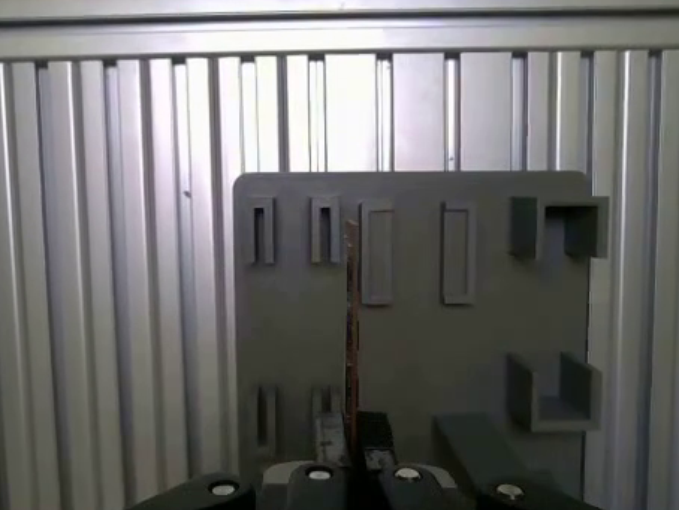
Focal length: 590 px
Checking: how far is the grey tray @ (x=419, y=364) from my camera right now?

35.2 cm

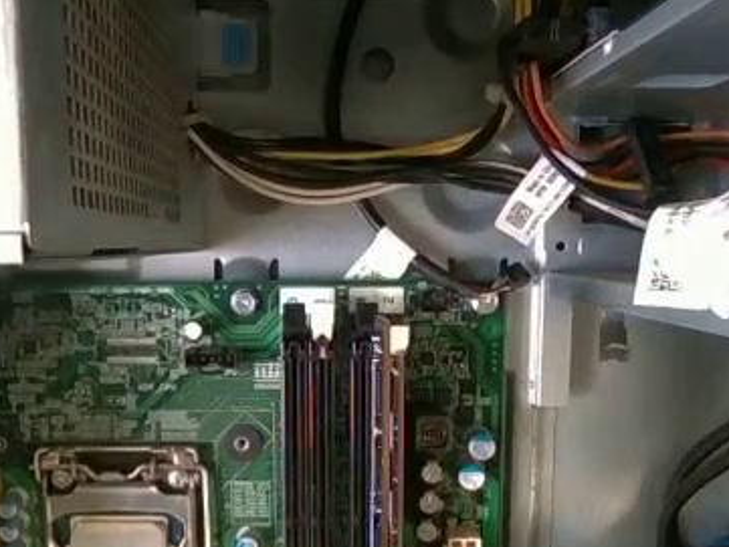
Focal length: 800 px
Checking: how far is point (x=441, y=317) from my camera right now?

24.3 cm

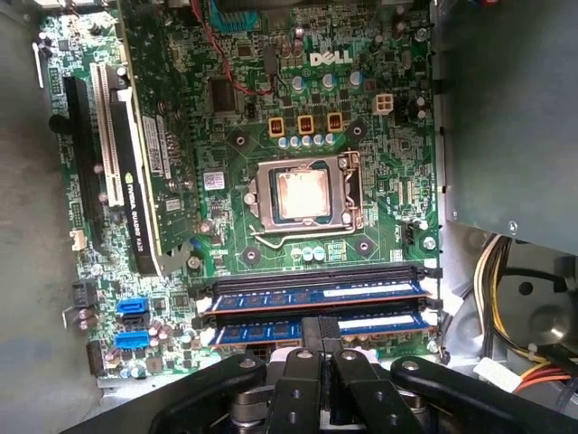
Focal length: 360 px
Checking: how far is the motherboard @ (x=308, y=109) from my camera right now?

22.7 cm

